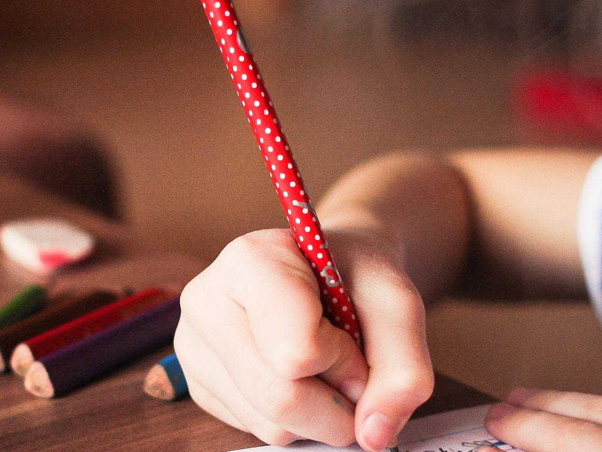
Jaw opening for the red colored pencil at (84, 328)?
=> approximately 0.7 centimeters
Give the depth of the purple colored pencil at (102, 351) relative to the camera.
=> approximately 33.9 centimeters
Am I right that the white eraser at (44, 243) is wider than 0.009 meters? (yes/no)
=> yes
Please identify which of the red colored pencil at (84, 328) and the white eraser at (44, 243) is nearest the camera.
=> the red colored pencil
